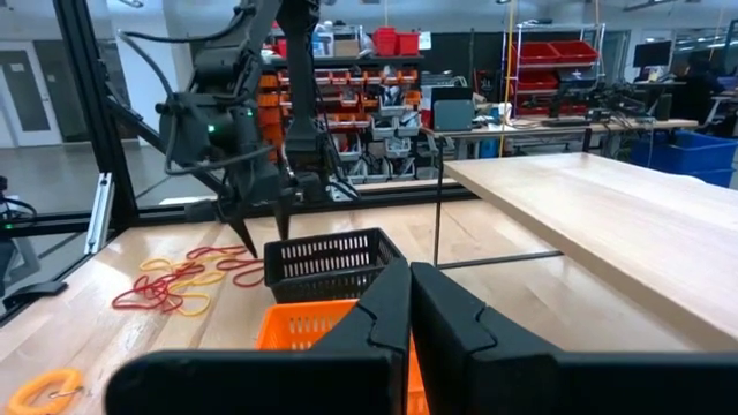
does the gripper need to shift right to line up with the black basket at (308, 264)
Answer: no
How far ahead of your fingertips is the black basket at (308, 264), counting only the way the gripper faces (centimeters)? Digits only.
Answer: 34.1
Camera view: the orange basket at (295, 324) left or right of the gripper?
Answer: left
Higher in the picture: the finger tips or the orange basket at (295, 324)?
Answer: the finger tips
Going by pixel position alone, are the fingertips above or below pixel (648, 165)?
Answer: below
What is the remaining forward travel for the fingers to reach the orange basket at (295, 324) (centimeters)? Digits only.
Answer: 18.4
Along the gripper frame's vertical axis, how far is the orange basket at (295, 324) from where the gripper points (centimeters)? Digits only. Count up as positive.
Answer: -16.1
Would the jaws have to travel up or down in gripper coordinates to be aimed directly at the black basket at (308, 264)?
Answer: down
